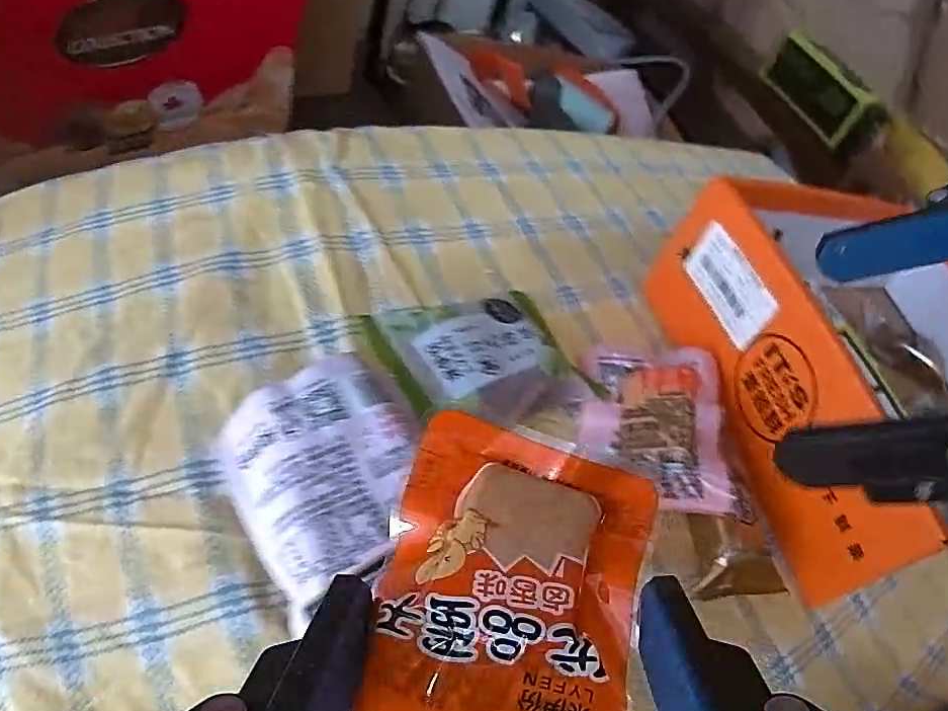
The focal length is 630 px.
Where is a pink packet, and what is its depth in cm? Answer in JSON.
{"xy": [657, 420], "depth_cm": 23.7}
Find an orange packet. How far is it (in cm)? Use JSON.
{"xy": [499, 644], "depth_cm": 11.2}
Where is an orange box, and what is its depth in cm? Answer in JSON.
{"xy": [729, 279], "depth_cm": 24.4}
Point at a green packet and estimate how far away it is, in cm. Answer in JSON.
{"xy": [488, 357], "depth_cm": 22.8}
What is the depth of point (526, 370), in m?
0.23
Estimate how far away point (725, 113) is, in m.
0.70
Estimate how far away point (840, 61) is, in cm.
55.3
